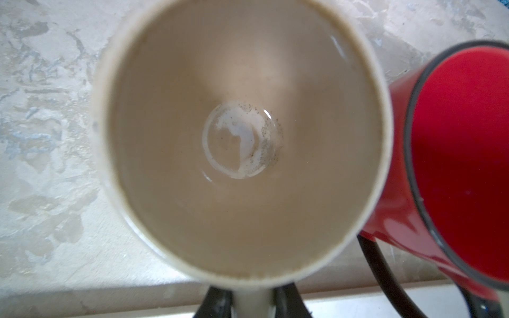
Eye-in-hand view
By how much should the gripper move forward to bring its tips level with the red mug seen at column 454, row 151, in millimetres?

38

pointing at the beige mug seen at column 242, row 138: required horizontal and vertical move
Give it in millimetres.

5 to the left; 38 up

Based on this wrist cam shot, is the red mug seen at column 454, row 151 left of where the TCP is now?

no

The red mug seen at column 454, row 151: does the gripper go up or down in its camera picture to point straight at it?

up

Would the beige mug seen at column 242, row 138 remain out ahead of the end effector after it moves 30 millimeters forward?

yes

